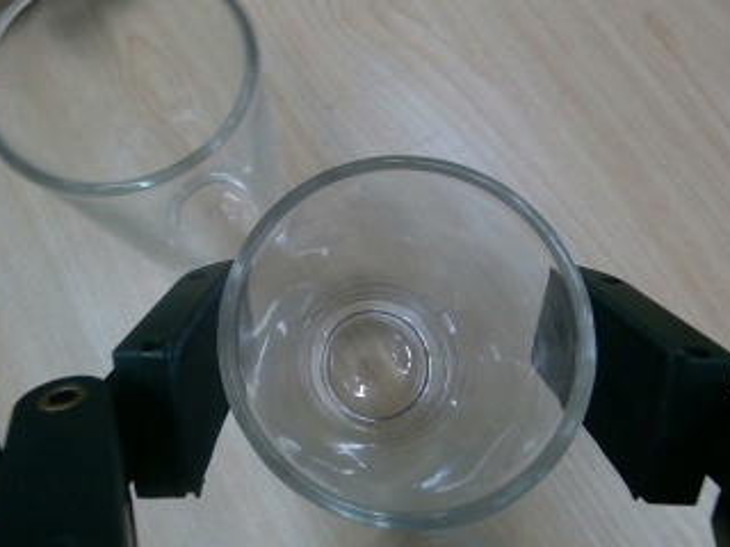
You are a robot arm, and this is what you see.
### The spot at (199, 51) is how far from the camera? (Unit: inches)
Close to 6.1 inches.

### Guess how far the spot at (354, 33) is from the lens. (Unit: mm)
242 millimeters from the camera.

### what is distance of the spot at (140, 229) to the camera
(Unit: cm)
About 12.4 centimeters from the camera.

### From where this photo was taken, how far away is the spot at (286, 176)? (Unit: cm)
Somewhere near 22.0 centimeters.

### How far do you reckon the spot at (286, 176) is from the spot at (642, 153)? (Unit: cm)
Around 16.2 centimeters.

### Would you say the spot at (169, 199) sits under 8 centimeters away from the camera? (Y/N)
N.

